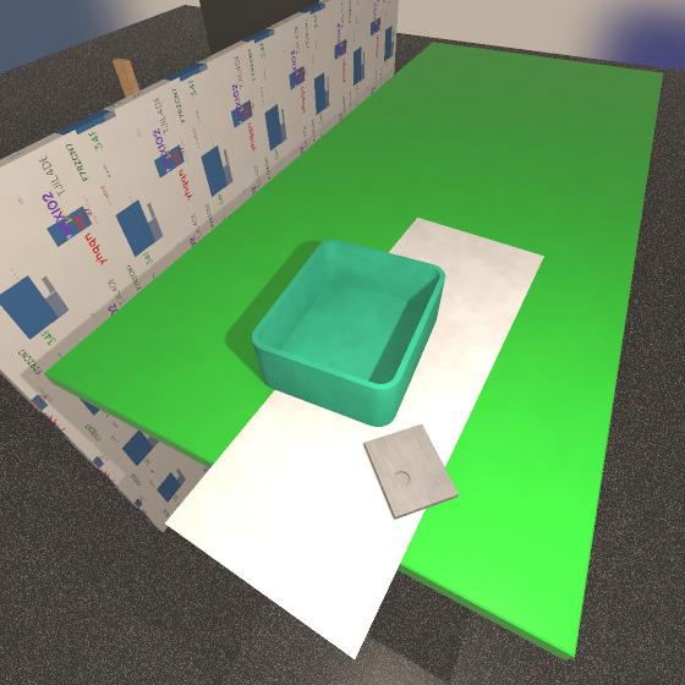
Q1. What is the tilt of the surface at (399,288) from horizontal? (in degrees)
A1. Around 90°

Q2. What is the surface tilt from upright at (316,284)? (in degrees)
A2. Around 1°

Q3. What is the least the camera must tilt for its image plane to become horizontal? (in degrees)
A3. Around 41°

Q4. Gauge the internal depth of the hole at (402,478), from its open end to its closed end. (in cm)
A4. Around 0.4 centimeters

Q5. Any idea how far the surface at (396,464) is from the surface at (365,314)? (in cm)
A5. Around 24.6 centimeters

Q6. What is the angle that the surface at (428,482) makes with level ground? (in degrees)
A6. Around 0°

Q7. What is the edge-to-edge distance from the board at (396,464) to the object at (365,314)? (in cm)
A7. Around 1.8 centimeters

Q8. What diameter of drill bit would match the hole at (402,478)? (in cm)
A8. Around 1.8 centimeters

